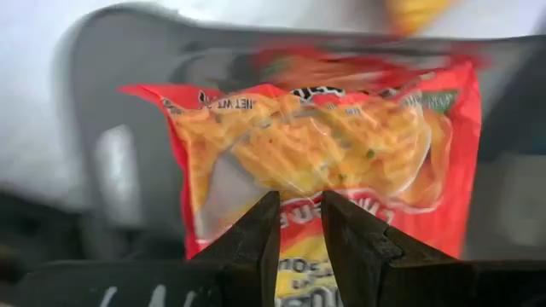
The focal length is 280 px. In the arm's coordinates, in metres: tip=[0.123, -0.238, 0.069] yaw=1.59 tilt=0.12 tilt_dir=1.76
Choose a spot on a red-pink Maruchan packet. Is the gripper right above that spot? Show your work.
Red-pink Maruchan packet: at (324, 145)
Spot straight below the gripper: (300, 204)
Error right in the image ~ 0.006 m
Error up in the image ~ 0.025 m
Image right, in the arm's axes = (cos(yaw), sin(yaw)) = (cos(1.59), sin(1.59)) = (-0.019, 1.000)
Image up, in the arm's axes = (-sin(yaw), cos(yaw)) = (-1.000, -0.019)
Move = error right * image right + error up * image up = 0.006 * (-0.019, 1.000) + 0.025 * (-1.000, -0.019) = (-0.025, 0.006) m
Goal = tip + move = (0.123, -0.238) + (-0.025, 0.006) = (0.098, -0.232) m
Length of the move = sqrt((-0.025)**2 + 0.006**2) = 0.026 m
Lined up (within 0.02 m)? 0.026 >= 0.02, so no
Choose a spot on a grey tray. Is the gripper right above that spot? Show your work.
Grey tray: at (112, 128)
Spot straight below the gripper: (300, 204)
Error right in the image ~ -0.102 m
Error up in the image ~ 0.016 m
Image right, in the arm's axes = (cos(yaw), sin(yaw)) = (cos(1.59), sin(1.59)) = (-0.019, 1.000)
Image up, in the arm's axes = (-sin(yaw), cos(yaw)) = (-1.000, -0.019)
Move = error right * image right + error up * image up = -0.102 * (-0.019, 1.000) + 0.016 * (-1.000, -0.019) = (-0.014, -0.102) m
Goal = tip + move = (0.123, -0.238) + (-0.014, -0.102) = (0.109, -0.340) m
Length of the move = sqrt((-0.014)**2 + (-0.102)**2) = 0.103 m
Lined up (within 0.02 m)? 0.103 >= 0.02, so no
